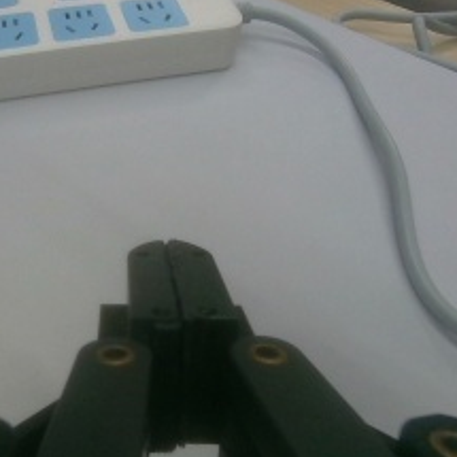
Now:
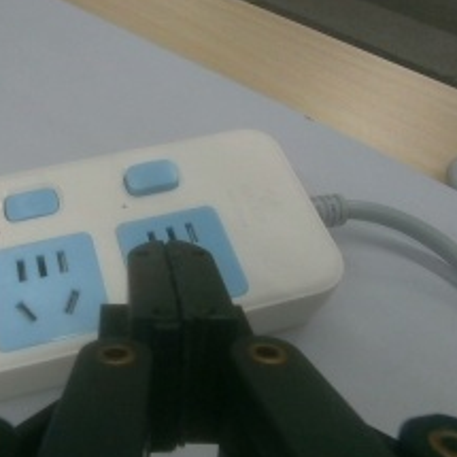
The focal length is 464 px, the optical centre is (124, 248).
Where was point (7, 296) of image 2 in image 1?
[60, 23]
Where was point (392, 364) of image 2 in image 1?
[275, 88]
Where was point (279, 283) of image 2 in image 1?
[206, 23]
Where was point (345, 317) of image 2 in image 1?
[251, 70]
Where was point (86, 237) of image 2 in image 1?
[102, 5]
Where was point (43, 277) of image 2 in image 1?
[79, 18]
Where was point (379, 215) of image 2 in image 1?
[273, 16]
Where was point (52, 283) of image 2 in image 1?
[84, 20]
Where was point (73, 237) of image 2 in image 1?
[95, 5]
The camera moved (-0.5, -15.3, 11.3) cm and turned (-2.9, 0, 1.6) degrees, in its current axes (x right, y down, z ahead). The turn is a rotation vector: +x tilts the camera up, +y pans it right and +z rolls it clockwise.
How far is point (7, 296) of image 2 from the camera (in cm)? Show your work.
In image 1: (60, 23)
Lens distortion: small
Corrected for the turn = (60, 23) rotated by (2.9, 0, -1.6) degrees = (52, -5)
Shift in y = -5 - 296 = -301 px
Pixels from centre = -5 - 248 = -253 px
Depth = (focal length * move down - pixels from centre * move ahead) / shift = (464 * (-15.3) - (-253) * 11.3) / (-301) = (-7099.2 - (-2858.9)) / (-301) = -4240.3 / (-301) = 14.1 cm
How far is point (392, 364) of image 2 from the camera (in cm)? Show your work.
In image 1: (275, 88)
Lens distortion: small
Corrected for the turn = (275, 88) rotated by (2.9, 0, -1.6) degrees = (273, 57)
Shift in y = 57 - 364 = -307 px
Pixels from centre = 57 - 248 = -191 px
Depth = (focal length * move down - pixels from centre * move ahead) / shift = (464 * (-15.3) - (-191) * 11.3) / (-307) = (-7099.2 - (-2158.3)) / (-307) = -4940.9 / (-307) = 16.1 cm
